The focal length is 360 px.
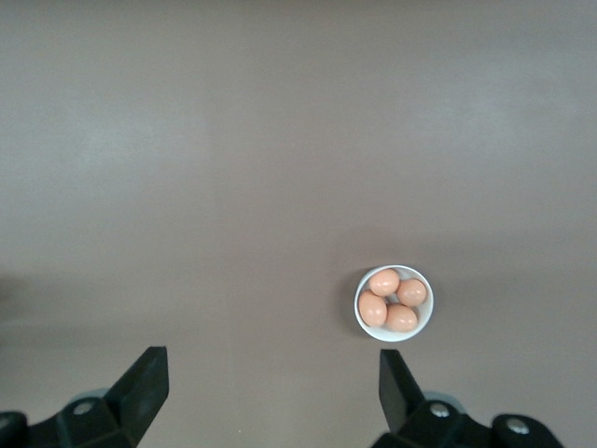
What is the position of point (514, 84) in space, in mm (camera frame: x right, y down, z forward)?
(325, -214, 543)

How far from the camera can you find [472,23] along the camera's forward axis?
0.529 metres

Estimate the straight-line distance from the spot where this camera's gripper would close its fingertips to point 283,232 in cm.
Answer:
40.3

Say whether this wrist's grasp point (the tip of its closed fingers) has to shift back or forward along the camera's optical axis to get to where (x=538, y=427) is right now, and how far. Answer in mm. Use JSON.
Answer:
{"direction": "back", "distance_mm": 70}

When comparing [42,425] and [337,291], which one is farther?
[337,291]

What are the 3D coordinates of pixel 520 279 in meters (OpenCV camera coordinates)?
(0.360, 0.088, 0.586)

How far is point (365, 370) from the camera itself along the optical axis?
0.599 meters

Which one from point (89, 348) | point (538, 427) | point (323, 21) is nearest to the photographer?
point (538, 427)

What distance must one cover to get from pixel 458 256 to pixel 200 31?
0.521 metres

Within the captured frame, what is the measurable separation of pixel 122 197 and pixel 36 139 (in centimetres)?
14.9

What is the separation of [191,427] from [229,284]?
0.260 metres

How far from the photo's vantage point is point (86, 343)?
0.579 m

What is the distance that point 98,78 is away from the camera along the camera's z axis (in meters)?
0.523

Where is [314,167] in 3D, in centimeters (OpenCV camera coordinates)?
(2.2, -8.8, 55.1)

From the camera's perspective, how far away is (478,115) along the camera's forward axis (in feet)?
1.797

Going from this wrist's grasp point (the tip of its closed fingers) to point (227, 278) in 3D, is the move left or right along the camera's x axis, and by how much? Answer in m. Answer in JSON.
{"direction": "left", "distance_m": 0.105}

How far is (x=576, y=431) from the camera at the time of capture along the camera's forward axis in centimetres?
62.1

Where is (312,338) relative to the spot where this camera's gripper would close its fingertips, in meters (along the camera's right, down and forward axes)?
(0.029, 0.125, 0.426)

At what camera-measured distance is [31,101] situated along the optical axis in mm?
525

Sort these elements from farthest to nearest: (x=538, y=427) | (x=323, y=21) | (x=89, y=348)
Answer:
1. (x=89, y=348)
2. (x=323, y=21)
3. (x=538, y=427)

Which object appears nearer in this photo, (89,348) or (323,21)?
(323,21)

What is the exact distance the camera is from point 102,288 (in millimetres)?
568

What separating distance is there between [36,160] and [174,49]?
0.871 feet

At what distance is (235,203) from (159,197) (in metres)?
0.117

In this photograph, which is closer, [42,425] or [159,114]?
[42,425]

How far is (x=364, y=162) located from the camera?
0.553 meters

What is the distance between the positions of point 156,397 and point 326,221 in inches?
17.41
